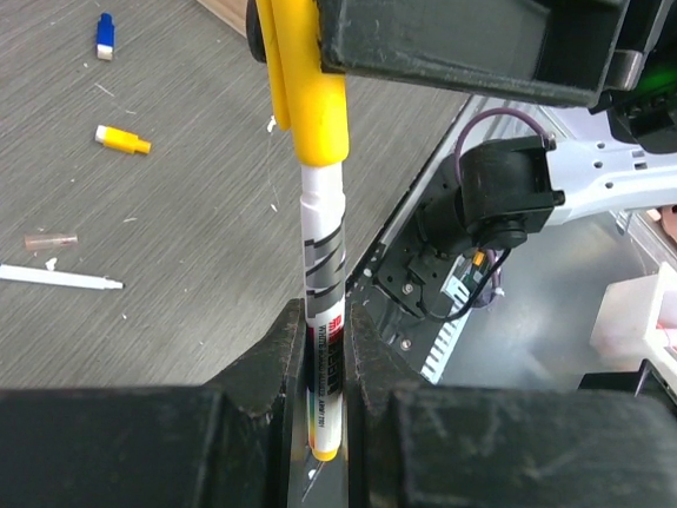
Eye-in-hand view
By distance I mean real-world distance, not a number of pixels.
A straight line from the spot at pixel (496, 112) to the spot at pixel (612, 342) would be 31 centimeters long.
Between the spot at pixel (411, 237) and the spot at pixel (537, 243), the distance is 20 centimeters.
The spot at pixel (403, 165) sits 52 centimeters from the camera.
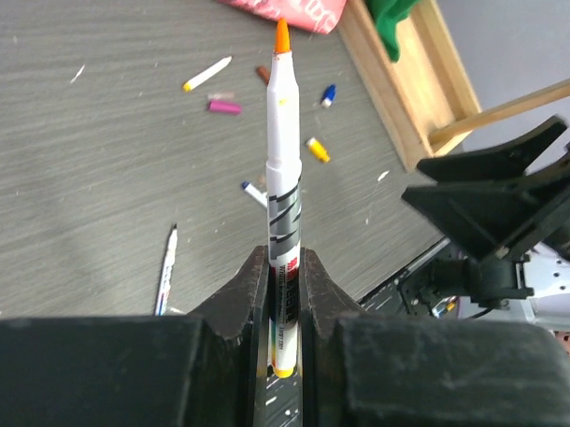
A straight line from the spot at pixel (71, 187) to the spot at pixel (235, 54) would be 26 centimeters long.
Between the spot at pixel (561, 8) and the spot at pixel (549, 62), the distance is 8 centimeters.
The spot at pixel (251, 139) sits 47 centimeters from the camera.
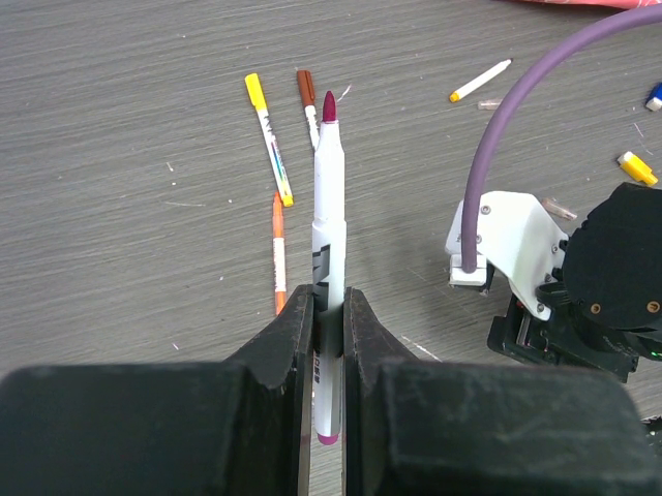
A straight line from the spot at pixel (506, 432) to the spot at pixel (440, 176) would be 39 centimeters long.
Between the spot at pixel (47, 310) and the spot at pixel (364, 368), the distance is 37 centimeters.
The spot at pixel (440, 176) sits 40 centimeters from the camera.
